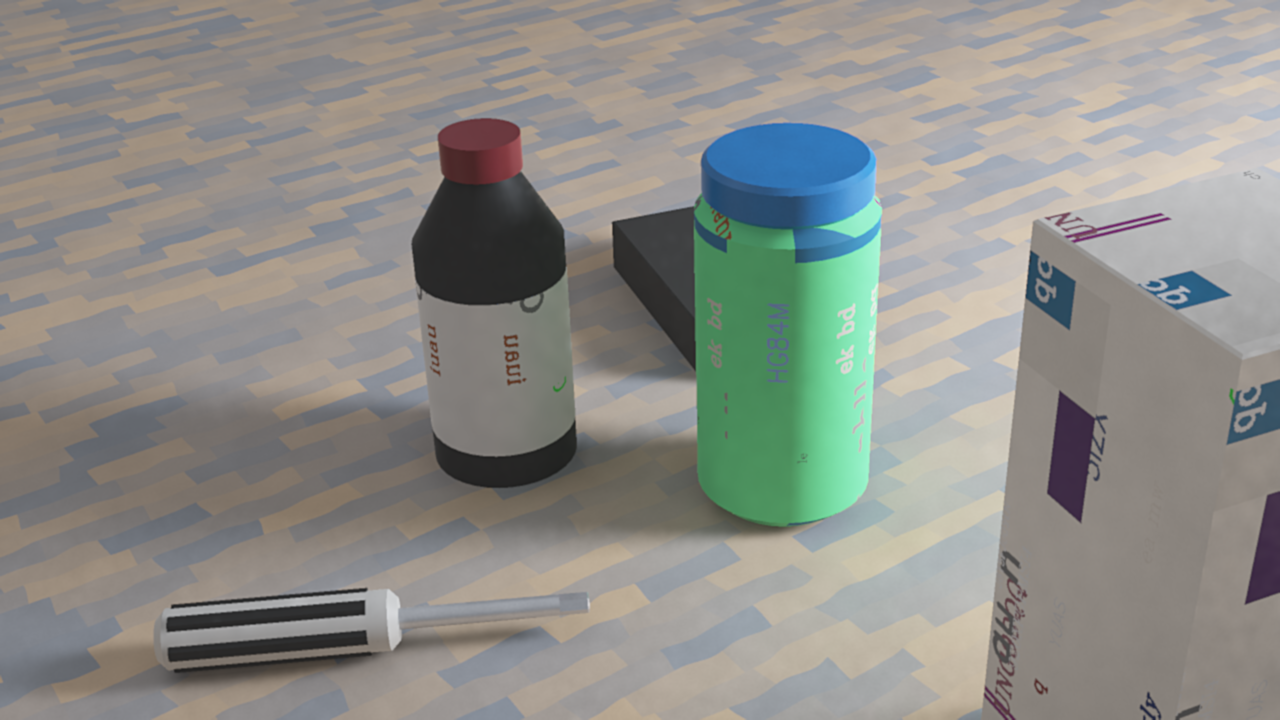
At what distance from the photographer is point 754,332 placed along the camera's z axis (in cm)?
55.0

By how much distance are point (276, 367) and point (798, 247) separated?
27.9 cm

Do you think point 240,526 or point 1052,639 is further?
point 240,526

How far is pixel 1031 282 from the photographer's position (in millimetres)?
410

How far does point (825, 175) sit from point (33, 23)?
0.790 metres

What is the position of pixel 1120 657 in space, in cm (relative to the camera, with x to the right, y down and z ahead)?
(12.3, 7.6, 41.1)

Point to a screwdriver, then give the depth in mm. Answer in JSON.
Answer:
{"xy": [320, 625], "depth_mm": 528}

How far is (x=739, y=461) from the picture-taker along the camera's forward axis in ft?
1.905

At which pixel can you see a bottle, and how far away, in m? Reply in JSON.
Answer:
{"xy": [494, 314], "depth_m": 0.584}

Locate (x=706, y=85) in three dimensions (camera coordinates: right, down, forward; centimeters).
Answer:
(4.1, -16.8, 98.6)

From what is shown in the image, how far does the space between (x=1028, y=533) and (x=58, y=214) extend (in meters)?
0.599

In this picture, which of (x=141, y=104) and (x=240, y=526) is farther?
(x=141, y=104)

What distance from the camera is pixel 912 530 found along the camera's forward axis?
0.592 meters

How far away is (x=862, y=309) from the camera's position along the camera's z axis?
1.824ft

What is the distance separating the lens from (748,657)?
53.5 cm

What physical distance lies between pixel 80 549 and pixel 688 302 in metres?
0.266

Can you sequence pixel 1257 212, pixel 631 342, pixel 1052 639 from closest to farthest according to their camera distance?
1. pixel 1257 212
2. pixel 1052 639
3. pixel 631 342

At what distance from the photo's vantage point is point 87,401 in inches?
27.09

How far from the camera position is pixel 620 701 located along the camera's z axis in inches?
20.41
